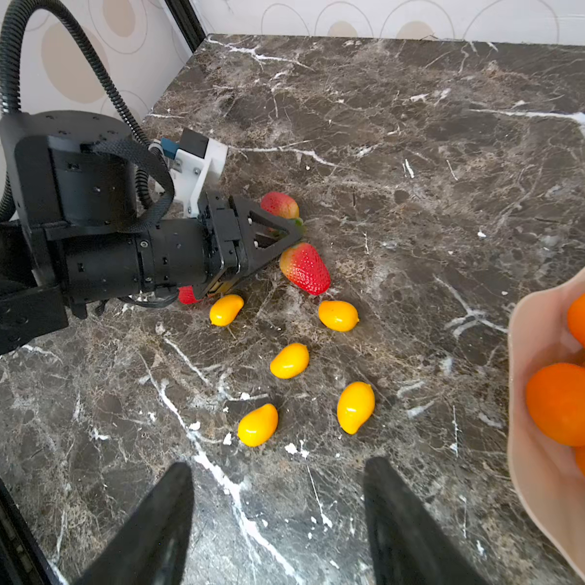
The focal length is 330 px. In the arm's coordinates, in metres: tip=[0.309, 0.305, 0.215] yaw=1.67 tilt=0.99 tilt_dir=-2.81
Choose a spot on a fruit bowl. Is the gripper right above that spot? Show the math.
Fruit bowl: at (540, 324)
Going straight down, the gripper lands at: (361, 474)
Offset right in the image: about 0.133 m
Offset up in the image: about 0.080 m
Image right, in the arm's axes = (cos(yaw), sin(yaw)) = (cos(1.67), sin(1.67)) = (-0.099, 0.995)
Image up, in the arm's axes = (-sin(yaw), cos(yaw)) = (-0.995, -0.099)
Move = offset right * image right + offset up * image up = 0.133 * (-0.099, 0.995) + 0.080 * (-0.995, -0.099) = (-0.093, 0.124) m
New position = tip + move = (0.309, 0.305) + (-0.093, 0.124) = (0.216, 0.429) m
Length of the move = sqrt((-0.093)^2 + 0.124^2) = 0.155 m
Lined up (within 0.02 m)? 0.155 >= 0.02, so no
